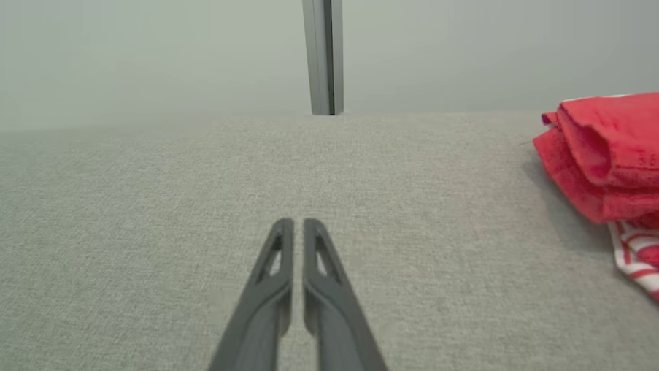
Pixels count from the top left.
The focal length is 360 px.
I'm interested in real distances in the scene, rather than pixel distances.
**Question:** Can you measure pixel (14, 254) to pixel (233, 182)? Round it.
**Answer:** 16 cm

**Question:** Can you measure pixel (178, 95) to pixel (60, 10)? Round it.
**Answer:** 26 cm

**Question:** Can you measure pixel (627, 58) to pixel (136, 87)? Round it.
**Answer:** 89 cm

